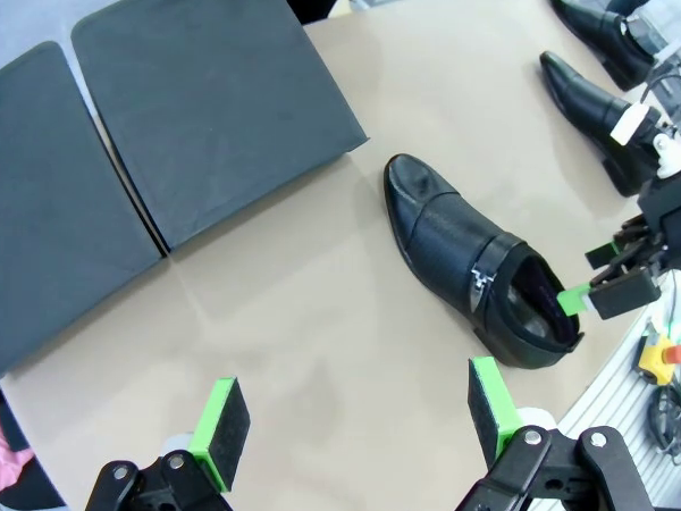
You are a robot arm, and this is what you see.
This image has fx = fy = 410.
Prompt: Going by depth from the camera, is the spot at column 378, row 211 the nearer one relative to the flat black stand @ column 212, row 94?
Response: No.

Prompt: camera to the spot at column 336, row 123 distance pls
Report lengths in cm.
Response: 38.2

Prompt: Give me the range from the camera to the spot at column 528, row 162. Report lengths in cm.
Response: 51.3

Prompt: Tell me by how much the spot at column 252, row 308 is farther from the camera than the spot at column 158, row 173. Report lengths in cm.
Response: 6.4

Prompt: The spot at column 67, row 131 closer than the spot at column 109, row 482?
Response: No.

